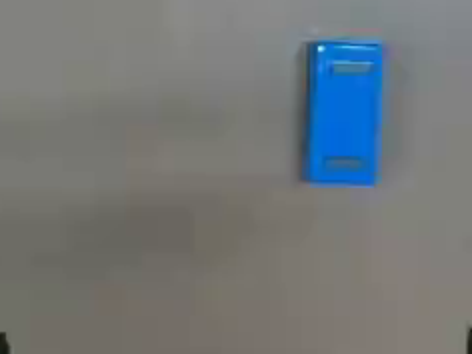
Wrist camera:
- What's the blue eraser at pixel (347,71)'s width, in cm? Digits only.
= 5.4
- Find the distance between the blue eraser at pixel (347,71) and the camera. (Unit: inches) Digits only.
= 22.7
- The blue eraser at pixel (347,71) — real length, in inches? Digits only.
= 4.2
